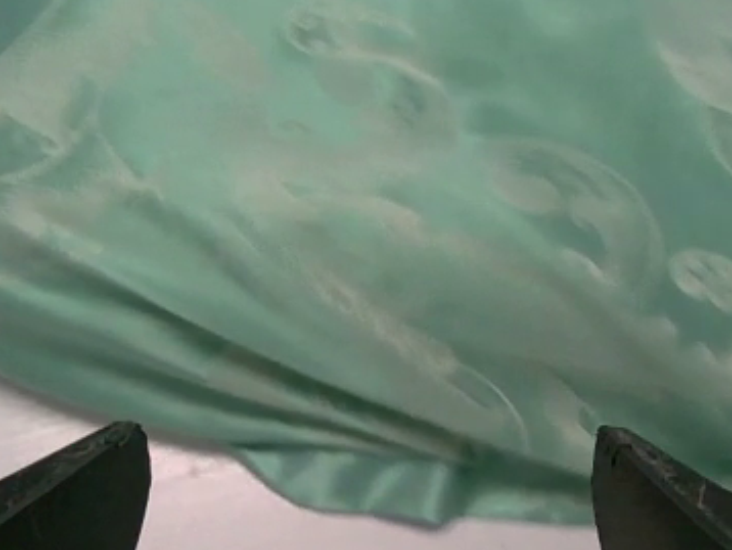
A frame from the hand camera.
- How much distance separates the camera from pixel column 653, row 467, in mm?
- Roughly 114 mm
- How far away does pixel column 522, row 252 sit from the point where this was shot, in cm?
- Roughly 30.2 cm
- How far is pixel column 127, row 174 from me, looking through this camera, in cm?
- Roughly 29.8 cm
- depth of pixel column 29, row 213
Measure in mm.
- Roughly 293 mm
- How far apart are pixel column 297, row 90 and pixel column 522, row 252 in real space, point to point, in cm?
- Roughly 10.8 cm
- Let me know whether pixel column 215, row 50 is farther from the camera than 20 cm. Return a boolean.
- True
